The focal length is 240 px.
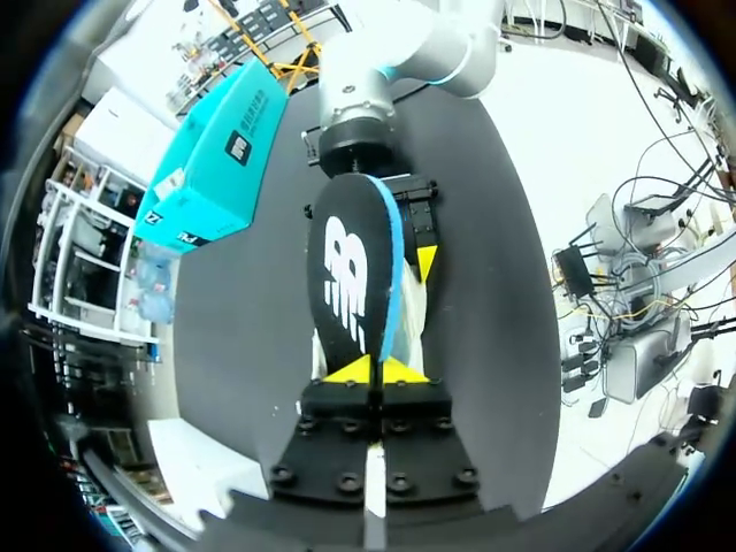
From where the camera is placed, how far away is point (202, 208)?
0.996 ft

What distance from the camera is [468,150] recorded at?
28.1cm

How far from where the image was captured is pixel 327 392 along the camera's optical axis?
3.14 inches

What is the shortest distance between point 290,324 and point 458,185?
279 millimetres

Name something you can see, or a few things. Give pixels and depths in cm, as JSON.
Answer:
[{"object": "shoebox", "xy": [213, 161], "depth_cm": 29.0}]

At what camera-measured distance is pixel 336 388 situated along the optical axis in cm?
8.4

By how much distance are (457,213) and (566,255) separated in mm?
800

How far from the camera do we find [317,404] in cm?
7.4

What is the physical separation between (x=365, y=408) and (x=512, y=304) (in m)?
0.21

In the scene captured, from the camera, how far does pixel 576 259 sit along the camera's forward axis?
0.70 m

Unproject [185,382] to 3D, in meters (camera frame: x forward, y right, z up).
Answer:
(0.362, -0.402, -0.239)

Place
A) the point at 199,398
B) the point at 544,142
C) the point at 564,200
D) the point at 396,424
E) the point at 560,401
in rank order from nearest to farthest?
the point at 396,424 < the point at 560,401 < the point at 199,398 < the point at 564,200 < the point at 544,142

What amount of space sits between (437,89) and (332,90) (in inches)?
8.89

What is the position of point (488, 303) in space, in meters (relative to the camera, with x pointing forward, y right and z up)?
(0.229, 0.119, -0.033)

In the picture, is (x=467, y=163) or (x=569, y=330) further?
(x=569, y=330)

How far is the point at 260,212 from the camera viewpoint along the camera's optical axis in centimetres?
38.2

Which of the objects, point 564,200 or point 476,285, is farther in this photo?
point 564,200

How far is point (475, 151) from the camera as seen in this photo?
278mm
